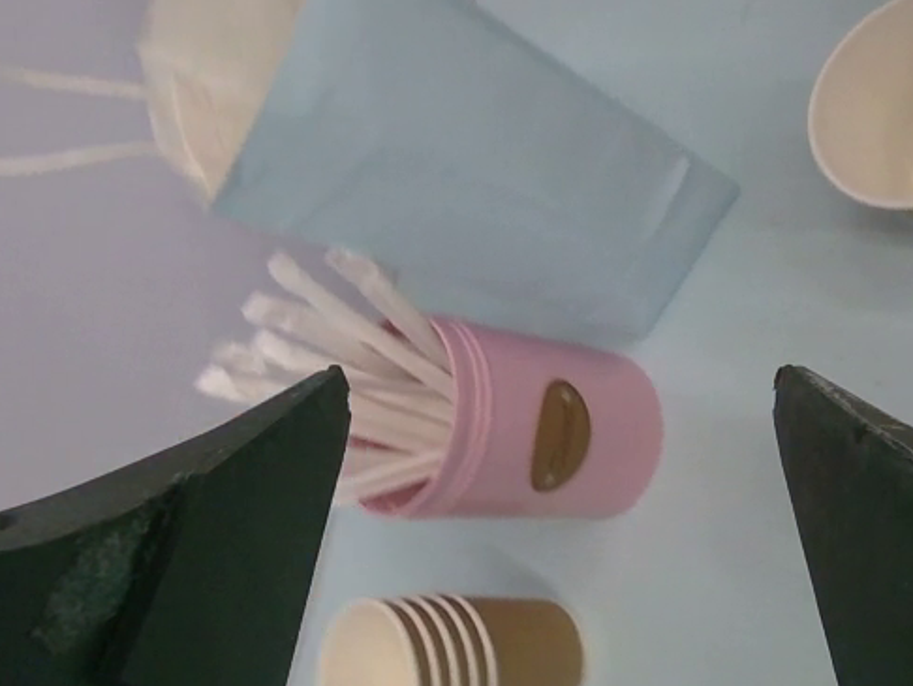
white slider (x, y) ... No white slider visible
